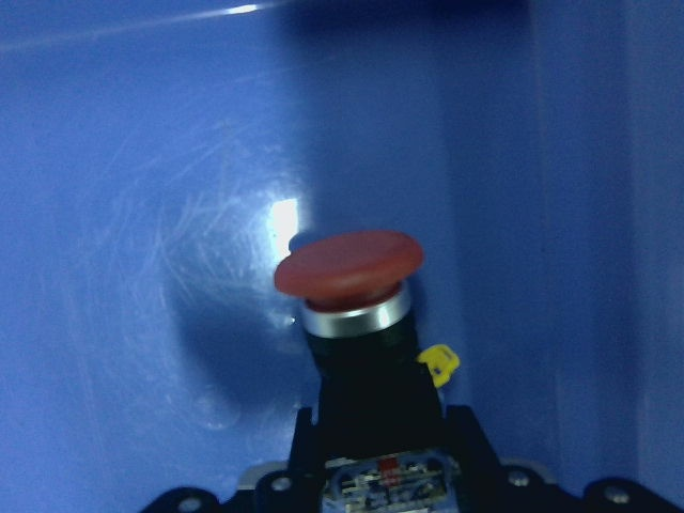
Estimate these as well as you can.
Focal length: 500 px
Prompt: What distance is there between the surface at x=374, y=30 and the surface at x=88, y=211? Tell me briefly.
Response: 96 millimetres

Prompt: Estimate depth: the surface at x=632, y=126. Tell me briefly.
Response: 142 millimetres or so.

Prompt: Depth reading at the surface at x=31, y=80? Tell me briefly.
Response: 136 millimetres.

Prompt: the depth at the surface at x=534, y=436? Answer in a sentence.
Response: Its depth is about 165 millimetres.

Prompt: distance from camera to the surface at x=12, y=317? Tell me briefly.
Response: Estimated at 151 millimetres.

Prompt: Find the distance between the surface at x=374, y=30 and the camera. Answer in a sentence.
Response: The camera is 136 millimetres from the surface at x=374, y=30.

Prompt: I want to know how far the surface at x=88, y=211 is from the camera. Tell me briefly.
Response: Somewhere near 144 millimetres.

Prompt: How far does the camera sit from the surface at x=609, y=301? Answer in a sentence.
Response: It's roughly 154 millimetres from the lens.

